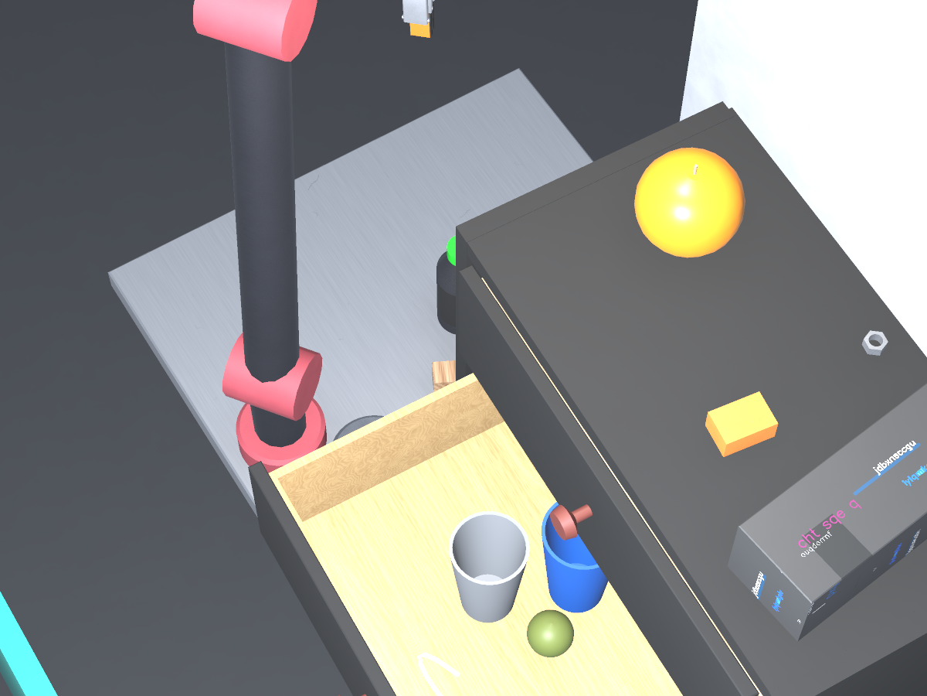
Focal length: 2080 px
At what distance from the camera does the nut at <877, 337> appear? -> 157 centimeters
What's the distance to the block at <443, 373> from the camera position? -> 206 centimeters
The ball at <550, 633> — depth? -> 173 centimeters
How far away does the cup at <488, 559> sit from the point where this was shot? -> 177 centimeters
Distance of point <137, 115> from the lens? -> 310 centimeters
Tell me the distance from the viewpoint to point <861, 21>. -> 211 centimeters
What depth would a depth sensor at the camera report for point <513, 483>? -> 184 centimeters
